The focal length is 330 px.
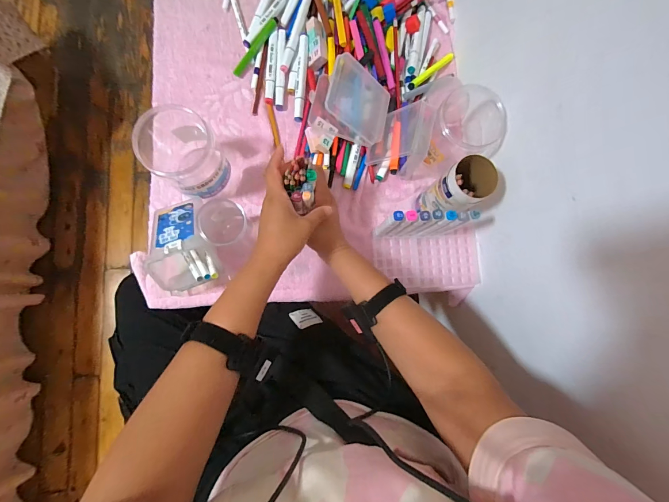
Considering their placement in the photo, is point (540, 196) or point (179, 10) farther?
point (179, 10)

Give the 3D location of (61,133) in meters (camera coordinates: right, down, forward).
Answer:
(-0.951, -0.412, 1.175)

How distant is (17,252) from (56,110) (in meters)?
0.547

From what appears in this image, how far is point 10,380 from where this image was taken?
90.2cm

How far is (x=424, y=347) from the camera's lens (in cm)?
39.8

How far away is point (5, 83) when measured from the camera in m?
0.822

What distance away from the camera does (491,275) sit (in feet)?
1.784

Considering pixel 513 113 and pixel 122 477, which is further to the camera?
pixel 513 113

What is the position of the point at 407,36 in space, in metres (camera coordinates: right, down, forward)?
(0.145, -0.422, 0.637)

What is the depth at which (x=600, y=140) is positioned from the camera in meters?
0.332

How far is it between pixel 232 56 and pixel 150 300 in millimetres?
466

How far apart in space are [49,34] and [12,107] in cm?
51.4

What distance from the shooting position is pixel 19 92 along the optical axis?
2.953 ft

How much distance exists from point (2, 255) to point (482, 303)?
1.161m

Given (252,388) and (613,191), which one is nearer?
(613,191)

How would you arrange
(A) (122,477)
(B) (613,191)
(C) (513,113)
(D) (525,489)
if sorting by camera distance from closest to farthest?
(D) (525,489) → (A) (122,477) → (B) (613,191) → (C) (513,113)

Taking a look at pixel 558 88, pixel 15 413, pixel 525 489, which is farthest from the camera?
pixel 15 413

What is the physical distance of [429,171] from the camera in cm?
60.0

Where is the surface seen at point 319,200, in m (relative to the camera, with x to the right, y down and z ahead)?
(-0.021, -0.075, 0.482)

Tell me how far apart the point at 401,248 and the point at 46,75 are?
1.349 metres

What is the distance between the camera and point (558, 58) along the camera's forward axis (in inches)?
15.19

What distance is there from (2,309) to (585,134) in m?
1.259

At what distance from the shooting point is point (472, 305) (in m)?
0.624
